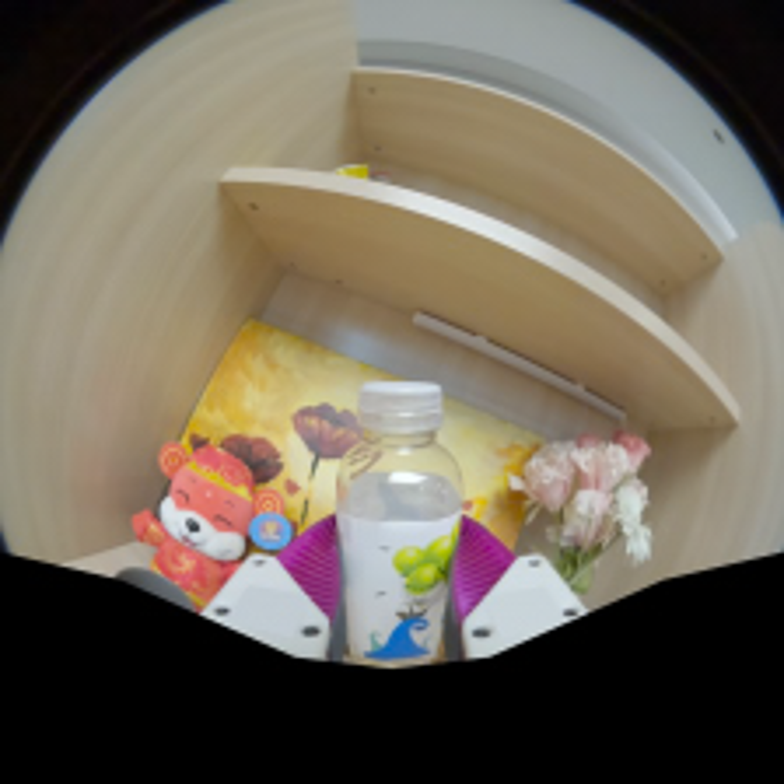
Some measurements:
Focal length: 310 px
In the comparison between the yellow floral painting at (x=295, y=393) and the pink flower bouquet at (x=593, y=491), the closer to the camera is the pink flower bouquet.
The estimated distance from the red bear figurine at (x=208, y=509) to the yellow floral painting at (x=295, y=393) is 19.9 centimeters.
